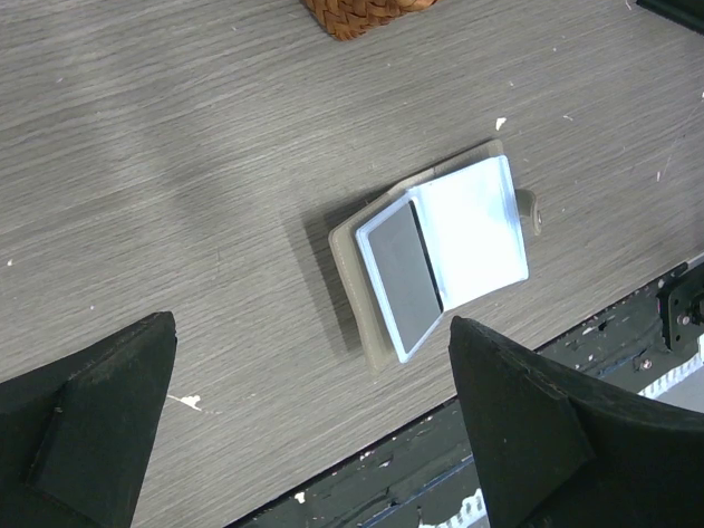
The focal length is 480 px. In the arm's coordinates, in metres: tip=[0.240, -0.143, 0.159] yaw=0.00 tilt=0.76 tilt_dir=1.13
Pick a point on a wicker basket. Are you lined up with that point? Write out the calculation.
Wicker basket: pixel (347, 22)
Going straight down, the gripper lands at: (218, 246)
Offset right in the picture ≈ 0.066 m
Offset up in the picture ≈ 0.121 m
Picture right, in the arm's axes = (cos(yaw), sin(yaw)) = (cos(0.00), sin(0.00)) = (1.000, 0.000)
Picture up, in the arm's axes = (-sin(yaw), cos(yaw)) = (0.000, 1.000)
Move = offset right × picture right + offset up × picture up = 0.066 × (1.000, 0.000) + 0.121 × (0.000, 1.000) = (0.066, 0.121) m
New position = tip + move = (0.240, -0.143) + (0.066, 0.121) = (0.306, -0.022) m
Length of the move = √(0.066² + 0.121²) = 0.138 m
Lined up (within 0.02 m)? 0.138 ≥ 0.02, so no
